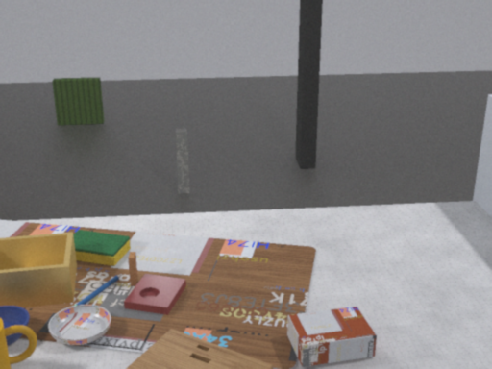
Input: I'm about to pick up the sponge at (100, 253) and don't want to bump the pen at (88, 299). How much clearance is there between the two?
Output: ~3.5 centimetres
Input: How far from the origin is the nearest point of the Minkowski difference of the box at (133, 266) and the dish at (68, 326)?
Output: ~8.7 centimetres
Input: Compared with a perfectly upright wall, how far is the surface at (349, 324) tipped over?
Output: ~90 degrees
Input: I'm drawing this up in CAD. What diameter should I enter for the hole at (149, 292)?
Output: ~3.0 centimetres
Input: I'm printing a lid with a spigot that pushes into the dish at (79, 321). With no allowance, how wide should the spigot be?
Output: ~8.3 centimetres
